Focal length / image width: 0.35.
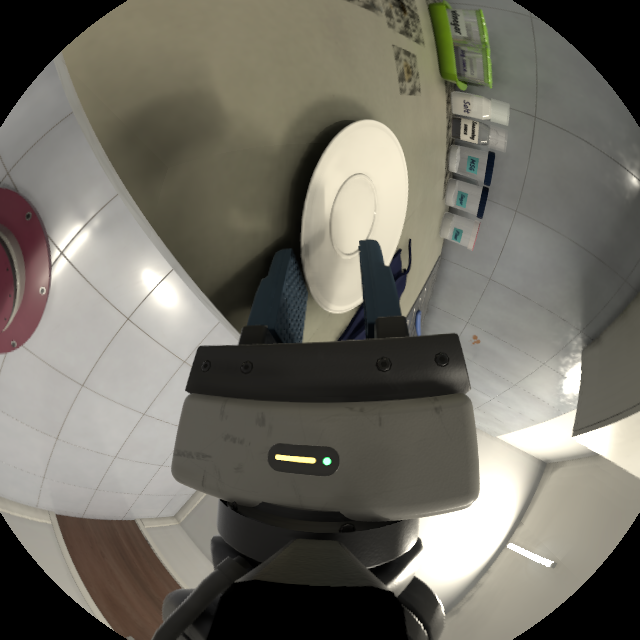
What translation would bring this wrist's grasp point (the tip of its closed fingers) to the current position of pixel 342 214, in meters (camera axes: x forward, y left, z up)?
(0.016, -0.009, 0.044)

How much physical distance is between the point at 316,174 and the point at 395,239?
0.458 ft

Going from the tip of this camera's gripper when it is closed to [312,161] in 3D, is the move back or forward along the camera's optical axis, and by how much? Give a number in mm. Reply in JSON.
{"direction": "back", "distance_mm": 19}

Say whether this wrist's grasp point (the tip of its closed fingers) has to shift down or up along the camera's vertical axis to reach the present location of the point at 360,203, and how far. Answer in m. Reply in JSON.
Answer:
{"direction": "up", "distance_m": 0.060}

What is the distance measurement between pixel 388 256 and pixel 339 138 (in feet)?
0.45

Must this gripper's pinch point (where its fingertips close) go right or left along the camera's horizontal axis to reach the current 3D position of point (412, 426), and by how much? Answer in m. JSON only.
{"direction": "right", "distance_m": 0.017}

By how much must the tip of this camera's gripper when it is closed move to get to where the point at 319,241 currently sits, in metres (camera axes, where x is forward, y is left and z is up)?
(0.000, 0.006, 0.017)

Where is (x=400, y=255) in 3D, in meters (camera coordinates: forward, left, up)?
(0.283, -0.109, 0.087)

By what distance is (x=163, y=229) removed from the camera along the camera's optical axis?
0.07m

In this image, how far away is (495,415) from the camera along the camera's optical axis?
3.494 feet

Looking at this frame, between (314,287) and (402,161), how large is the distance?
0.14 m

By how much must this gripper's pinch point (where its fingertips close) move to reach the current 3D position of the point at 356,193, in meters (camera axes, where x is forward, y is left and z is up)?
(0.017, -0.021, 0.063)

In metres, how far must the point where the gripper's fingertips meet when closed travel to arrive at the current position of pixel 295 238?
0.03

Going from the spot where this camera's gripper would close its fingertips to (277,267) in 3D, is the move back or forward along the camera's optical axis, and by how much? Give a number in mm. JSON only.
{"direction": "back", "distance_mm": 21}

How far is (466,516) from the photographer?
0.98 metres

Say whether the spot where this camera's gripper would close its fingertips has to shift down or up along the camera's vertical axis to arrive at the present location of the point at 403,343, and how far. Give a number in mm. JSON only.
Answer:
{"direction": "down", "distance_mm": 36}

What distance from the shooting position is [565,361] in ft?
1.54

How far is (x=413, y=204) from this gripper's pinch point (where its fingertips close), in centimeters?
22.4

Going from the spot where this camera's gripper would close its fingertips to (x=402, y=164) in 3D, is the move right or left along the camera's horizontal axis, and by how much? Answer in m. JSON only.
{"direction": "right", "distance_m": 0.065}

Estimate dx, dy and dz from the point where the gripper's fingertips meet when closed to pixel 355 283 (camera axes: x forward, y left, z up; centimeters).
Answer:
(5.9, -2.4, 0.2)
